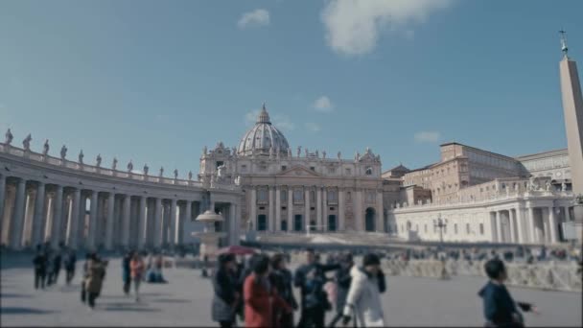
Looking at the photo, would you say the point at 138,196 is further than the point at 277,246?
Yes

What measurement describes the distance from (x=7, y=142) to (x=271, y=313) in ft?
107

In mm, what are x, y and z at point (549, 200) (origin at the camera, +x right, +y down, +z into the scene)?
(26035, 3719, 41188)

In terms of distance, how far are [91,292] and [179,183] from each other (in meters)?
39.4

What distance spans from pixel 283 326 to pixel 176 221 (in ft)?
159

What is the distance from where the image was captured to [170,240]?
152 ft

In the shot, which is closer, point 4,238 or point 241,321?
point 241,321

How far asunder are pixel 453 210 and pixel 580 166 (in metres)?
25.8

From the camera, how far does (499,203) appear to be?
4731 cm

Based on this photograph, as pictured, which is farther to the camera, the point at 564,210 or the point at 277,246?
the point at 564,210

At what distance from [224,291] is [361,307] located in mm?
2699

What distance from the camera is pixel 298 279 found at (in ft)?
29.1

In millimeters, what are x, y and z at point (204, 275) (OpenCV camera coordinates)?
(-4003, 5153, 18859)

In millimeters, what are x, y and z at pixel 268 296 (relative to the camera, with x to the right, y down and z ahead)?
(-385, 2269, 6984)

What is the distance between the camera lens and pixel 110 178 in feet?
136

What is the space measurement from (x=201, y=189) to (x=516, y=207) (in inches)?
1412

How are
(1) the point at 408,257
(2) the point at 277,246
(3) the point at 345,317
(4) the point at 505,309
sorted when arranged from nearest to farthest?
(4) the point at 505,309, (3) the point at 345,317, (1) the point at 408,257, (2) the point at 277,246

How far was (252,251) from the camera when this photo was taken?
827 inches

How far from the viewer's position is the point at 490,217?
49125mm

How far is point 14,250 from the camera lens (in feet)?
95.5

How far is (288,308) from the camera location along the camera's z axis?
24.2ft

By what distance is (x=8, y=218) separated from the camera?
36781 millimetres

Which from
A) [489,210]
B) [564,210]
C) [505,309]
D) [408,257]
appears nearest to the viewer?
[505,309]
